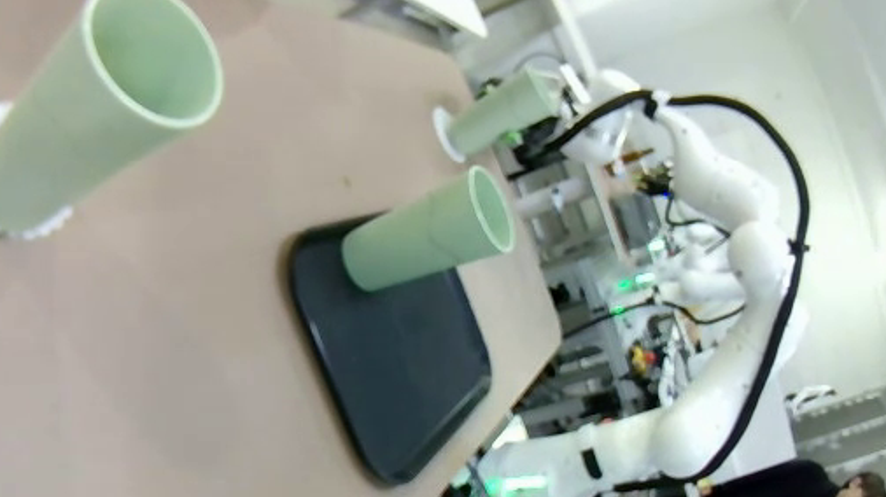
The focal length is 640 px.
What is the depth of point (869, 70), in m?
3.06
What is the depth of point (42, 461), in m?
0.32
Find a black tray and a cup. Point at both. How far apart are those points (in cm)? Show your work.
Black tray: at (400, 350), depth ≈ 69.4 cm
Cup: at (459, 224), depth ≈ 56.3 cm
Difference in the image plane ≈ 12.8 cm
Depth difference = 69.4 - 56.3 = 13.1 cm
Distance = √(difference in the image plane² + depth difference²) = √(12.8² + 13.1²) = 18.3 cm
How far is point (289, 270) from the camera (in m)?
0.57
